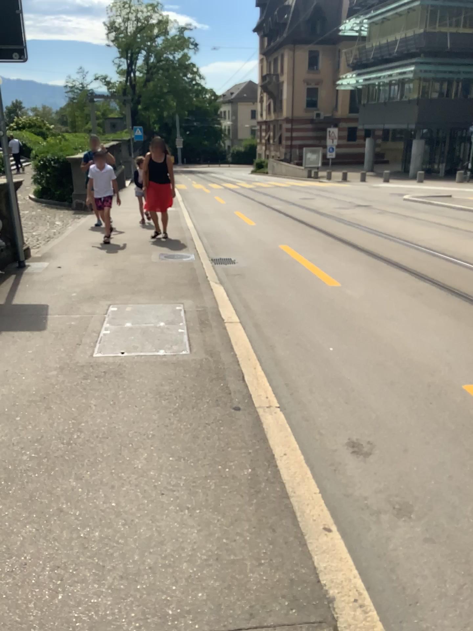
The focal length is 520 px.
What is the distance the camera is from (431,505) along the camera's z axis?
238cm

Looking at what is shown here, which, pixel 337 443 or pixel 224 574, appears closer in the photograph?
pixel 224 574

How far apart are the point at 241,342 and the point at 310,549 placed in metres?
2.30

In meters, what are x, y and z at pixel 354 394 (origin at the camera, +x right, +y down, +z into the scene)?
(0.81, 0.58, 3.50)

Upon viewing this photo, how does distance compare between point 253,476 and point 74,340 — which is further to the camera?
point 74,340

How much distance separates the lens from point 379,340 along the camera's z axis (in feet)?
14.5

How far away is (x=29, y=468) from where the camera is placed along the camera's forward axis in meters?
2.49

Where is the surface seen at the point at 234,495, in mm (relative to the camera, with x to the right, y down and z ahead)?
(-7, 841, 2328)

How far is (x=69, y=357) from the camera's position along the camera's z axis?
387 centimetres

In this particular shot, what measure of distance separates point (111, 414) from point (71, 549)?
1.08 meters

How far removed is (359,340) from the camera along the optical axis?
441 cm

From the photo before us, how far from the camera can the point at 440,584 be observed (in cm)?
196

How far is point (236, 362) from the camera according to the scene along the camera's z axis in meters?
3.84

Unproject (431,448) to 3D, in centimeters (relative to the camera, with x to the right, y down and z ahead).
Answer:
(108, 77, 285)

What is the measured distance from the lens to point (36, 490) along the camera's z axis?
7.63ft

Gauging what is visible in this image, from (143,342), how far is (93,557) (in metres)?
2.36

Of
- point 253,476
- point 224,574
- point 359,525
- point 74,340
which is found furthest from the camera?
point 74,340

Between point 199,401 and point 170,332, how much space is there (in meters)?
1.32

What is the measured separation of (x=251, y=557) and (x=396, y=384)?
6.69ft

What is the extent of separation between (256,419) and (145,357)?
120 cm

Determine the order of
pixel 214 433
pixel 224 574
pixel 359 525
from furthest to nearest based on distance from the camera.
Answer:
pixel 214 433
pixel 359 525
pixel 224 574

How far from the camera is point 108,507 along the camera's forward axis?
222 cm
